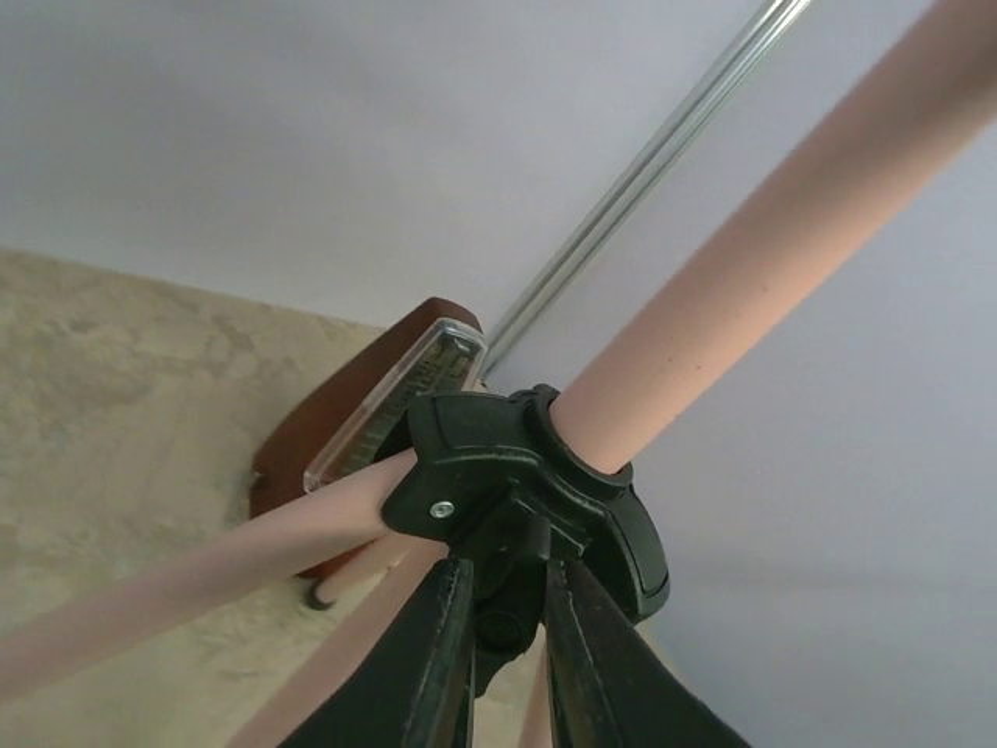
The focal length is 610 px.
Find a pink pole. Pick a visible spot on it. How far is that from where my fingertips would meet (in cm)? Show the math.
Where the fingertips would meet: pixel (508, 591), depth: about 9.5 cm
Pink pole: pixel (926, 100), depth: about 8.2 cm
Forward = object depth - fingertip depth = 8.2 - 9.5 = -1.3 cm
Right of the fingertips: about 5.7 cm
Down from the fingertips: about -7.1 cm
Distance = sqrt(forward^2 + right^2 + down^2) = sqrt((-1.3)^2 + 5.7^2 + (-7.1)^2) = 9.2 cm
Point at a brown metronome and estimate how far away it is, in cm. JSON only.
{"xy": [331, 437], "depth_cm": 38.0}
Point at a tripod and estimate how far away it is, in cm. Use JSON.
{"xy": [866, 159], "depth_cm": 8.6}
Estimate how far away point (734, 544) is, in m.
0.641
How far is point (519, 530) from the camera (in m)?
0.106
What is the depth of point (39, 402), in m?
0.377
